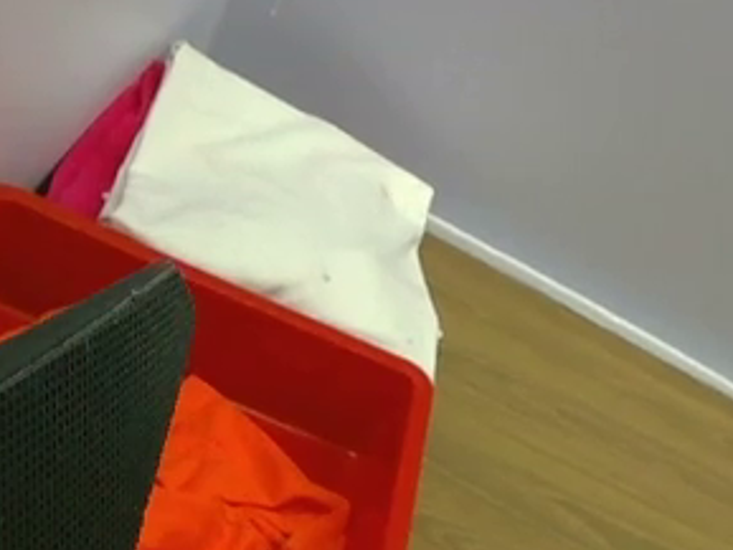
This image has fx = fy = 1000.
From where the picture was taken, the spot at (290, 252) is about 26 inches away.
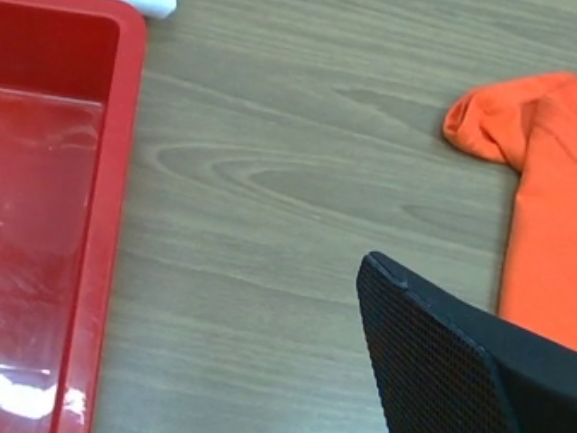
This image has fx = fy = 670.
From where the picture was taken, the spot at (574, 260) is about 16 inches away.
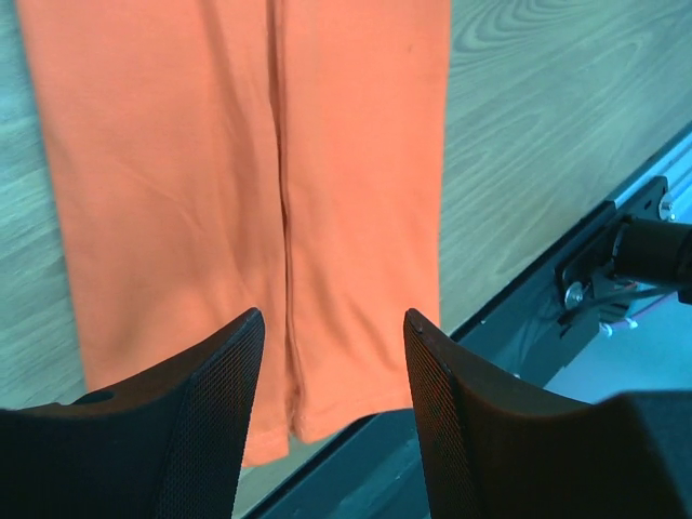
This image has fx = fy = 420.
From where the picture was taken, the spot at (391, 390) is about 12 inches away.
